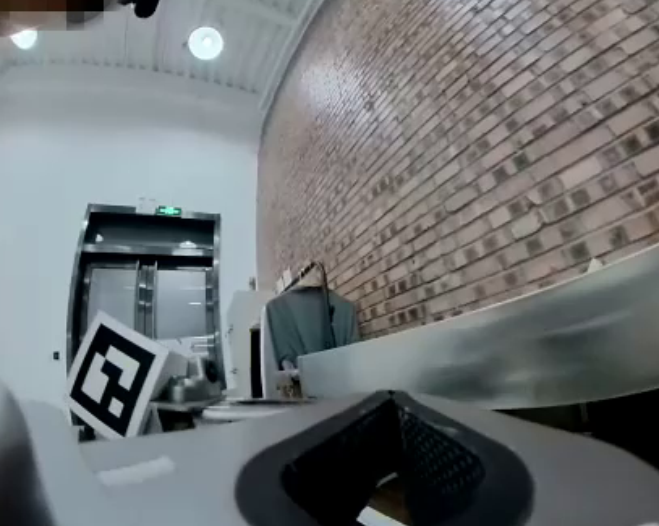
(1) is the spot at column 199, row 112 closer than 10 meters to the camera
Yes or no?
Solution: yes
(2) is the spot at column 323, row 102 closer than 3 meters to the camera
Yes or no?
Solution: yes
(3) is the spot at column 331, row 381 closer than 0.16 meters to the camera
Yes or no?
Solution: no
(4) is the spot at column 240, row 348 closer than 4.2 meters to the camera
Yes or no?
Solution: yes
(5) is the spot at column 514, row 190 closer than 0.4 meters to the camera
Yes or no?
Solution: no
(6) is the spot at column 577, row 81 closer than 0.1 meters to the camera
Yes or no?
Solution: no
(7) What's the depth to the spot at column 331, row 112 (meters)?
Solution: 1.71
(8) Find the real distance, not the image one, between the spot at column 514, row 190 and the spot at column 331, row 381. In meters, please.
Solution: 0.67
